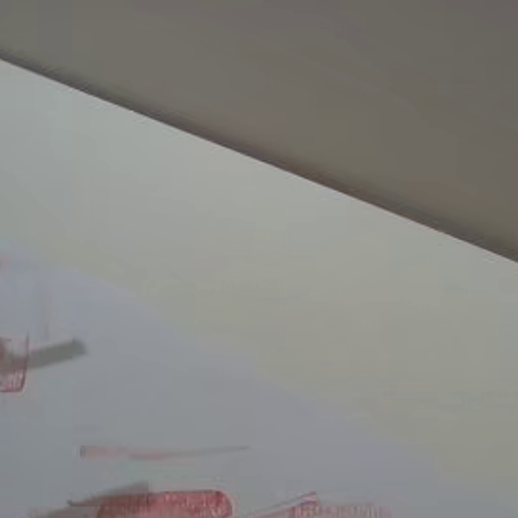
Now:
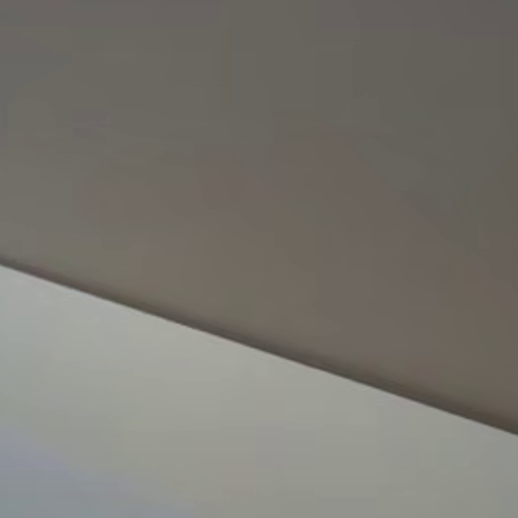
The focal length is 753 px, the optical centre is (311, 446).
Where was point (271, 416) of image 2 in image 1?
[442, 304]
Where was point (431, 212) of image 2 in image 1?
out of view
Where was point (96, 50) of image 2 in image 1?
out of view
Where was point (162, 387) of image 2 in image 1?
[306, 258]
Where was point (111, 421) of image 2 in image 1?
[246, 295]
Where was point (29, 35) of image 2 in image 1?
out of view
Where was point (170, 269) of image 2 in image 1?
[317, 112]
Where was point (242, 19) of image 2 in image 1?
out of view
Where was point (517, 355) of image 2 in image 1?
out of view
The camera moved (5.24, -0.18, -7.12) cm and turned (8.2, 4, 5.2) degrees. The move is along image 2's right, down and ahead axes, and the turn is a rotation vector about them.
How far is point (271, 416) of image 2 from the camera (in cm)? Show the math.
Match in image 1: (442, 304)
Lens distortion: small
Corrected for the turn = (442, 304) rotated by (-8.2, -4, -5.2) degrees = (378, 405)
Shift in x = 378 - 271 = 107 px
Pixels from centre = 378 - 311 = 67 px
Depth = (focal length × move right - pixels from centre × move ahead) / shift = (753 × 5.24 - 67 × (-7.12)) / 107 = (3945.72 - (-477.04)) / 107 = 4422.76 / 107 = 41.3 cm
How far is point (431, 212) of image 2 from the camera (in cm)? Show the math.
Match in image 1: out of view, so can't triangulate
Depth ≈ 36.8 cm
